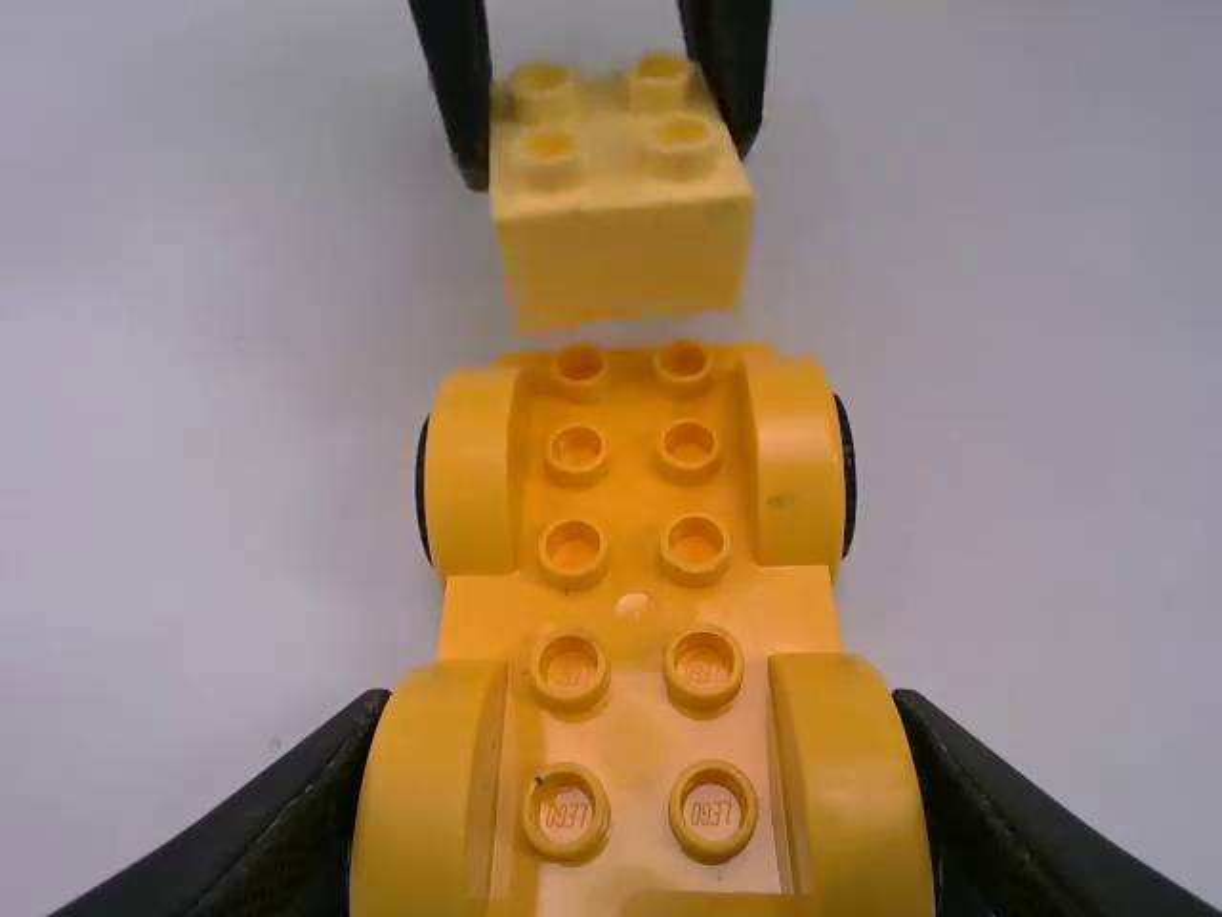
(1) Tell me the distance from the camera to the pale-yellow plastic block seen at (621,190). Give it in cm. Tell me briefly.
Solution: 9.0cm or so.
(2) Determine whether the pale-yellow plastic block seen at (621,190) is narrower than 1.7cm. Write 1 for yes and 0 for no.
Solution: 0
